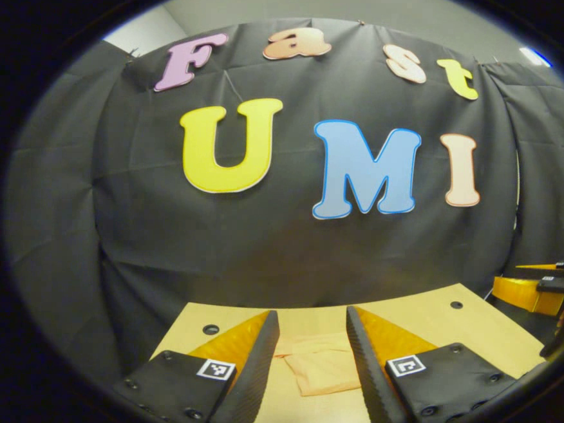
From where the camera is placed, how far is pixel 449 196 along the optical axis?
2.063ft

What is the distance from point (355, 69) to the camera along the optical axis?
0.55m

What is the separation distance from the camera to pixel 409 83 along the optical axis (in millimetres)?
542

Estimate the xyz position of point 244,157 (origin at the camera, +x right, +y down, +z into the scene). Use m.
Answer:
(-0.124, -0.197, 0.636)

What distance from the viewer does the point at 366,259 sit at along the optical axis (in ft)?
2.26

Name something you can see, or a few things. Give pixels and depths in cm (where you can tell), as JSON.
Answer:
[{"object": "small peach-coloured shirt", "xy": [321, 367], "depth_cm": 38.9}, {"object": "light wooden table", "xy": [476, 324]}]

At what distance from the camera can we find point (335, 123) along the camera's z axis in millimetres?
596

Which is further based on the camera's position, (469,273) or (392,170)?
(469,273)

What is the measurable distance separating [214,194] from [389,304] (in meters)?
0.80

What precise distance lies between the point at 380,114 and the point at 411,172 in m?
0.26

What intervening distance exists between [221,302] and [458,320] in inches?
36.60

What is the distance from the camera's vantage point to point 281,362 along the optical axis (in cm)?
42.8

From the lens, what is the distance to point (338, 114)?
0.59m

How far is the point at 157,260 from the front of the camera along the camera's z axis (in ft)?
2.25

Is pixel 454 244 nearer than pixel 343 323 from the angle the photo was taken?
No

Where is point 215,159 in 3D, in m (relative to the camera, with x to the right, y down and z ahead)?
(-0.222, -0.191, 0.636)

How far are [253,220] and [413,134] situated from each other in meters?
0.67
